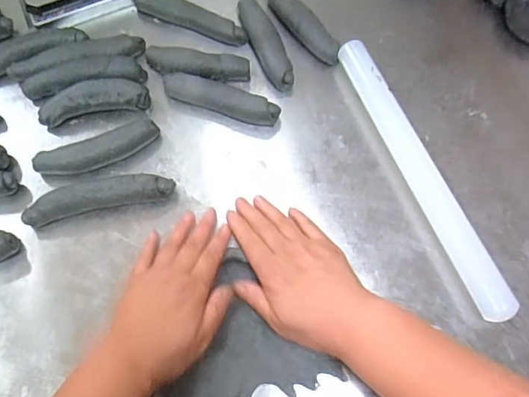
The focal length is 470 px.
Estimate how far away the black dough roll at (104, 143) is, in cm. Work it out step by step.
Opposite edges: (35, 171), (159, 129)
Real size ≈ 13.6 cm
Apparent size = √((159 - 35)² + (171 - 129)²) = 131 px
Distance from the camera = focal length × real size / apparent size = 470 × 13.6 / 131 = 48.8 cm
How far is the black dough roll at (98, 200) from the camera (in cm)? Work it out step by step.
Opposite edges: (21, 217), (175, 183)
Real size ≈ 15.7 cm
Apparent size = √((175 - 21)² + (217 - 183)²) = 158 px
Distance from the camera = focal length × real size / apparent size = 470 × 15.7 / 158 = 46.7 cm
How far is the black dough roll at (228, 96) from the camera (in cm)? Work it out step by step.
Opposite edges: (162, 79), (278, 117)
Real size ≈ 13.4 cm
Apparent size = √((278 - 162)² + (117 - 79)²) = 122 px
Distance from the camera = focal length × real size / apparent size = 470 × 13.4 / 122 = 51.6 cm
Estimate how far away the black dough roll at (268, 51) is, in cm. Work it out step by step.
Opposite edges: (244, 0), (289, 90)
Real size ≈ 12.0 cm
Apparent size = √((289 - 244)² + (90 - 0)²) = 101 px
Distance from the camera = focal length × real size / apparent size = 470 × 12.0 / 101 = 55.8 cm
